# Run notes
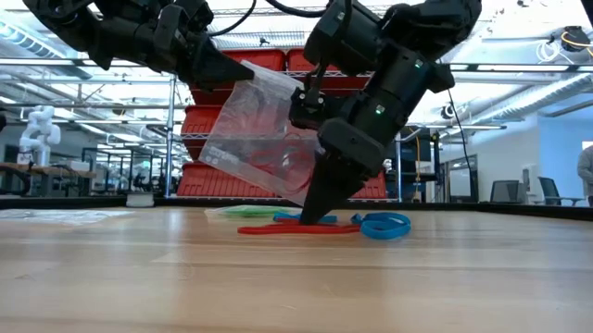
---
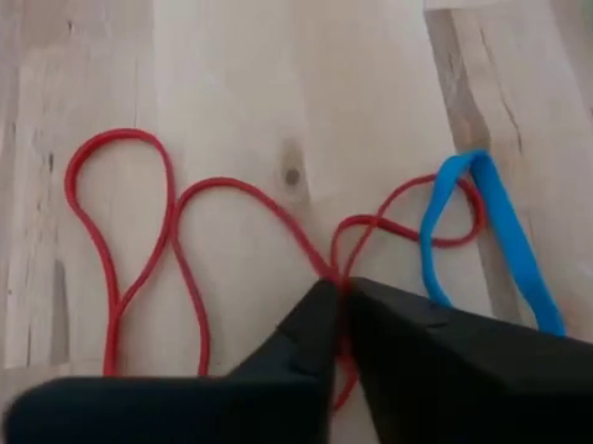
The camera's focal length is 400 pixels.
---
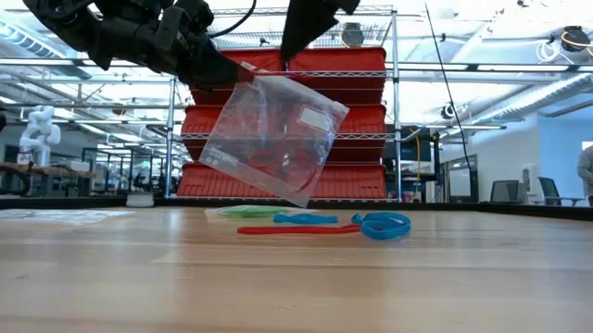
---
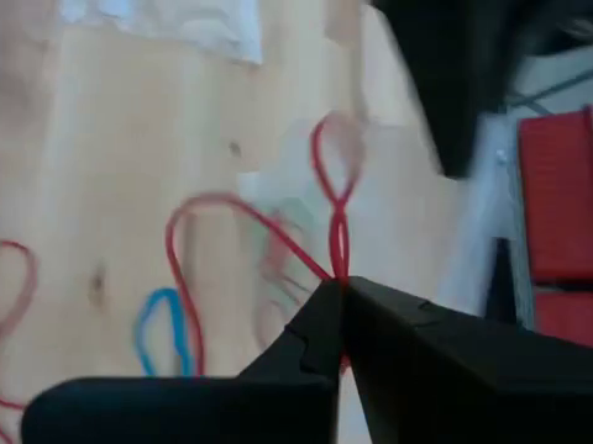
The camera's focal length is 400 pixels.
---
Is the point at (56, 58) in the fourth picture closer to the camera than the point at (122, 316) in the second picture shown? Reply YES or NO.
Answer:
NO.
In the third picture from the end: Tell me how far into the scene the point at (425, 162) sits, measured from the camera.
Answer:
0.117 m.
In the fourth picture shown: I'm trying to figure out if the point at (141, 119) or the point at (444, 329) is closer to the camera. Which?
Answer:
The point at (444, 329).
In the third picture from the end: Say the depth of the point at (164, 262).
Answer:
0.111 m.
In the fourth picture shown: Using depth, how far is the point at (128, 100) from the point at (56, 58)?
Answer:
0.049 m.
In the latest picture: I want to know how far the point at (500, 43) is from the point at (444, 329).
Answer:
0.124 m.
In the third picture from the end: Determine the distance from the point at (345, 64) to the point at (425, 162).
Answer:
0.040 m.
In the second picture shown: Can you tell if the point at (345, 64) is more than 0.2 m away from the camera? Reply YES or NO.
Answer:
NO.
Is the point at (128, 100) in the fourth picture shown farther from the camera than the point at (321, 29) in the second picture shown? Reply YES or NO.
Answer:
YES.
